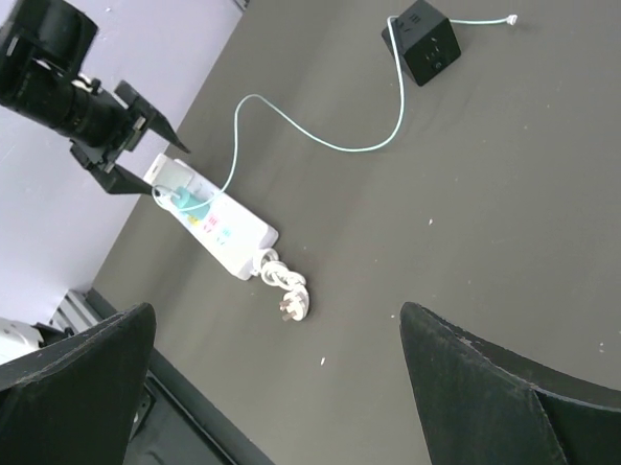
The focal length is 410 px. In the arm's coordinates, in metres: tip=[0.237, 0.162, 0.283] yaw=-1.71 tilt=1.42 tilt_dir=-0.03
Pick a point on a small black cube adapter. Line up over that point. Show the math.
Small black cube adapter: pixel (428, 47)
Where the gripper would land: (461, 407)
Offset right in the picture ≈ 0.052 m (measured in the arm's xy plane; from this camera angle, the point appears left of the landing spot)
Offset up in the picture ≈ 0.376 m
Picture right, in the arm's axes = (cos(yaw), sin(yaw)) = (cos(-1.71), sin(-1.71)) = (-0.139, -0.990)
Picture up, in the arm's axes = (-sin(yaw), cos(yaw)) = (0.990, -0.139)
Move = offset right · picture right + offset up · picture up = 0.052 · (-0.139, -0.990) + 0.376 · (0.990, -0.139) = (0.365, -0.104) m
New position = tip + move = (0.237, 0.162) + (0.365, -0.104) = (0.602, 0.058) m
Length of the move = √(0.365² + (-0.104)²) = 0.380 m
Lined up before the move (within 0.02 m)? 0.380 ≥ 0.02, so no
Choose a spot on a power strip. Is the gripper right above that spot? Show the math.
Power strip: pixel (232, 234)
Where the gripper would land: (461, 407)
Offset right in the picture ≈ -0.246 m
Offset up in the picture ≈ 0.241 m
Picture right, in the arm's axes = (cos(yaw), sin(yaw)) = (cos(-1.71), sin(-1.71)) = (-0.139, -0.990)
Picture up, in the arm's axes = (-sin(yaw), cos(yaw)) = (0.990, -0.139)
Move = offset right · picture right + offset up · picture up = -0.246 · (-0.139, -0.990) + 0.241 · (0.990, -0.139) = (0.273, 0.210) m
New position = tip + move = (0.237, 0.162) + (0.273, 0.210) = (0.510, 0.372) m
Length of the move = √(0.273² + 0.210²) = 0.344 m
Lined up (within 0.02 m)? 0.344 ≥ 0.02, so no
